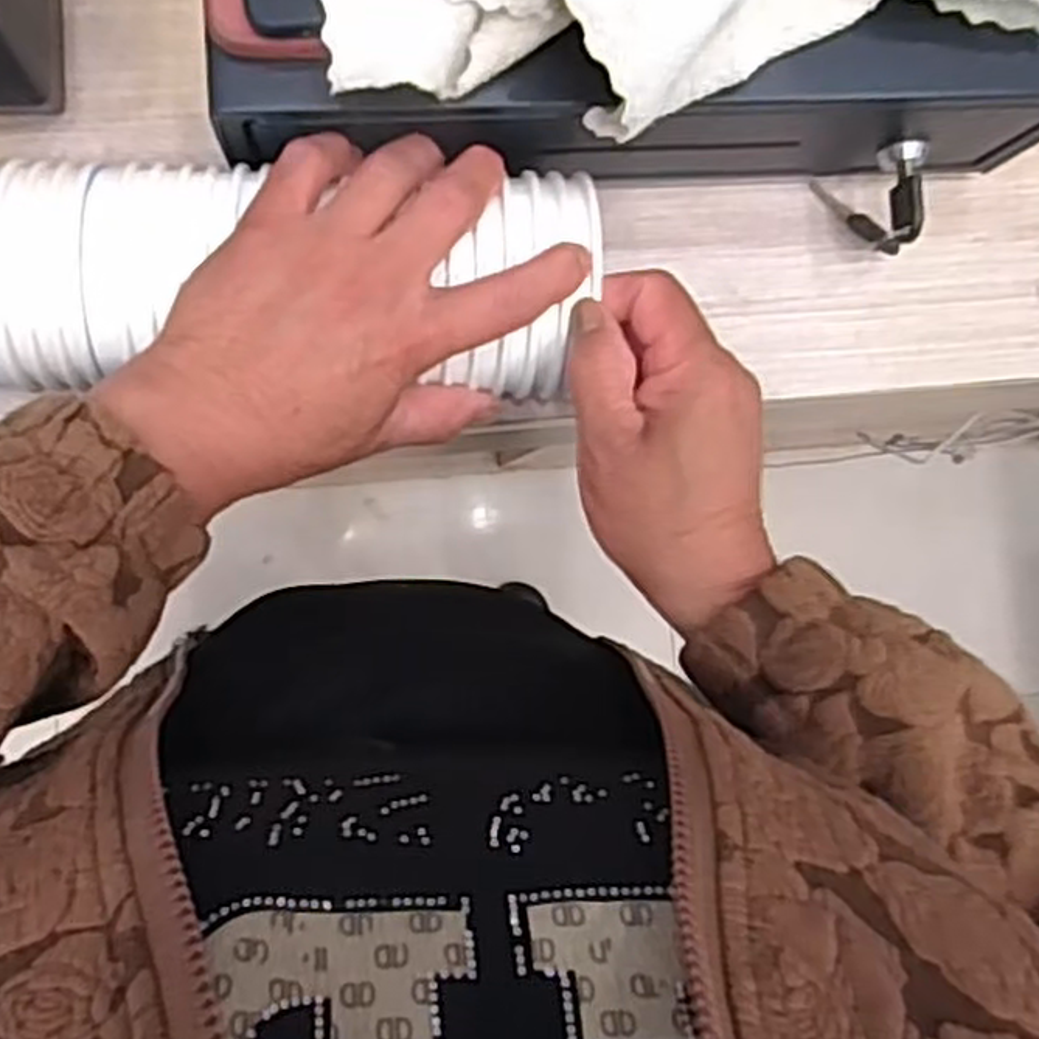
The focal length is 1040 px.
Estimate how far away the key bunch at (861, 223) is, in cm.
44.9
